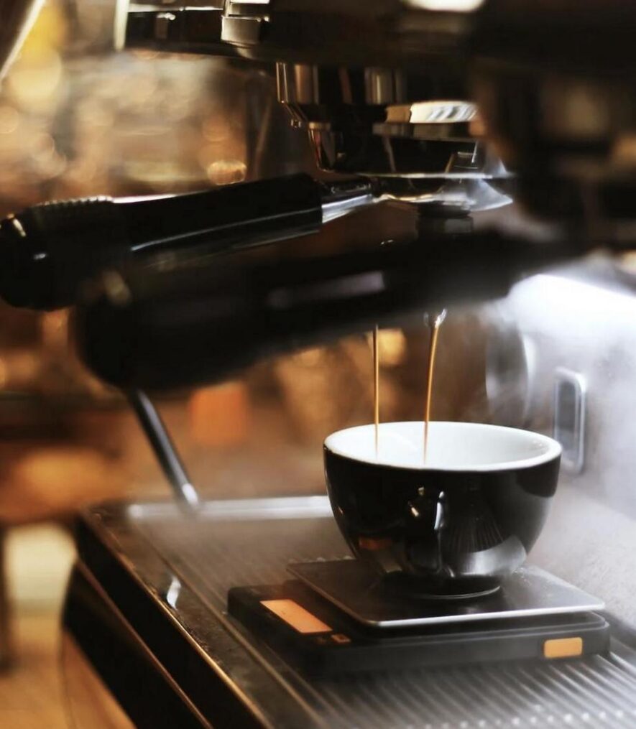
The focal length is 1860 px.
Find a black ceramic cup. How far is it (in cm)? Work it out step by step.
Position in the image: (442, 500)
Opposite edges: (330, 496), (549, 505)
Size in pixels = √((549 − 330)² + (505 − 496)²) = 219 px
True size ≈ 7.8 cm
Depth = focal length × true size / size in pixels = 1860 × 7.8 / 219 = 66.2 cm
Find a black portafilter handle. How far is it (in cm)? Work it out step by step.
Position in the image: (283, 304)
Opposite edges: (79, 344), (578, 253)
Size in pixels = √((578 − 79)² + (344 − 253)²) = 507 px
True size ≈ 15.0 cm
Depth = focal length × true size / size in pixels = 1860 × 15.0 / 507 = 55.0 cm
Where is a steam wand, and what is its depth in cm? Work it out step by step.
Position in the image: (164, 449)
Opposite edges: (134, 389), (195, 511)
Size in pixels = √((195 − 134)² + (511 − 389)²) = 136 px
True size ≈ 6.6 cm
Depth = focal length × true size / size in pixels = 1860 × 6.6 / 136 = 90.3 cm
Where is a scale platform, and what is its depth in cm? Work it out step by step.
Position in the image: (414, 626)
Opposite edges: (231, 612), (606, 626)
Size in pixels = √((606 − 231)² + (626 − 612)²) = 375 px
True size ≈ 13.2 cm
Depth = focal length × true size / size in pixels = 1860 × 13.2 / 375 = 65.5 cm
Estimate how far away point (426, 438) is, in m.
0.735
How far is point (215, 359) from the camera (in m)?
0.538
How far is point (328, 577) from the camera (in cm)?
69.8
